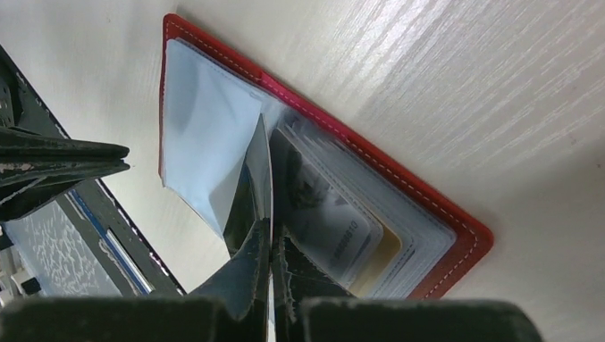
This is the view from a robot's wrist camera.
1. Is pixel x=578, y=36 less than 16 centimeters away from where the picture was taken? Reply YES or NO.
YES
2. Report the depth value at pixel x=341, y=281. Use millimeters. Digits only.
132
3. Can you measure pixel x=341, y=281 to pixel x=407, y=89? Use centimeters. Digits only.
6.6
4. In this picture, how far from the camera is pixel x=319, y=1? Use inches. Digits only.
5.1
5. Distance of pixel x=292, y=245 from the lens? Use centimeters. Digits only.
11.4
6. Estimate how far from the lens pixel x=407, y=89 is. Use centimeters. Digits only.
12.2
